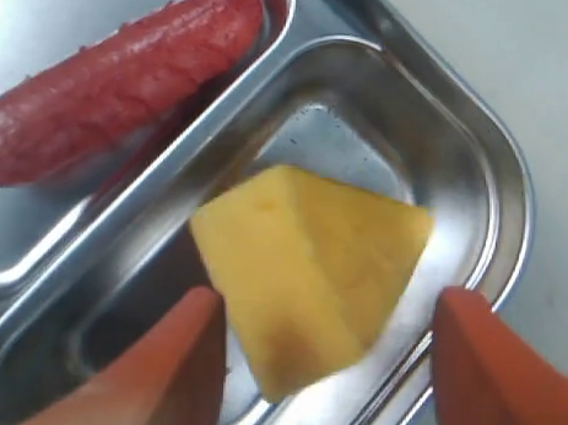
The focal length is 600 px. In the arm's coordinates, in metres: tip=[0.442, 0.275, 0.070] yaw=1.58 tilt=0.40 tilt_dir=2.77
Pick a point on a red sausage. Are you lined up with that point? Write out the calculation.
Red sausage: at (68, 114)
Where the gripper would land: (291, 265)
Gap right in the picture ~ -0.068 m
Gap up in the picture ~ 0.047 m
Picture right, in the arm's axes = (cos(yaw), sin(yaw)) = (cos(1.58), sin(1.58)) = (-0.009, 1.000)
Picture up, in the arm's axes = (-sin(yaw), cos(yaw)) = (-1.000, -0.009)
Move = gap right * picture right + gap up * picture up = -0.068 * (-0.009, 1.000) + 0.047 * (-1.000, -0.009) = (-0.046, -0.068) m
Goal = tip + move = (0.442, 0.275) + (-0.046, -0.068) = (0.396, 0.207) m
Distance to move = sqrt((-0.046)**2 + (-0.068)**2) = 0.082 m
Lined up (within 0.02 m)? 0.082 >= 0.02, so no
